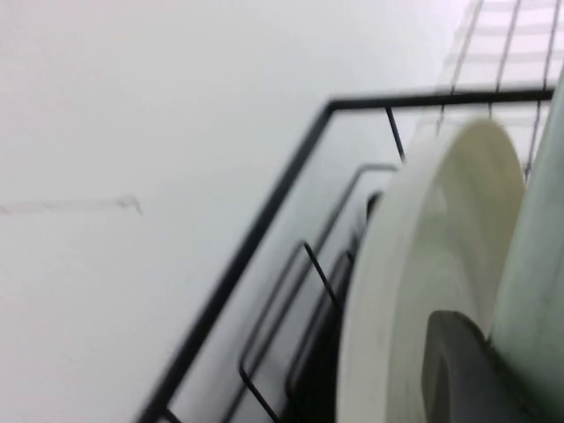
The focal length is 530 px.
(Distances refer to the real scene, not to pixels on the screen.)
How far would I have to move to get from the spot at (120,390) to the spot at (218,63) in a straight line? I get 6.3 inches.
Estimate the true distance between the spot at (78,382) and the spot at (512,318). roughly 6.7 inches
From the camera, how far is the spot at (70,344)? Roughly 8.1 inches from the viewpoint.
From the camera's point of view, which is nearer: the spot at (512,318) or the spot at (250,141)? Closer: the spot at (512,318)
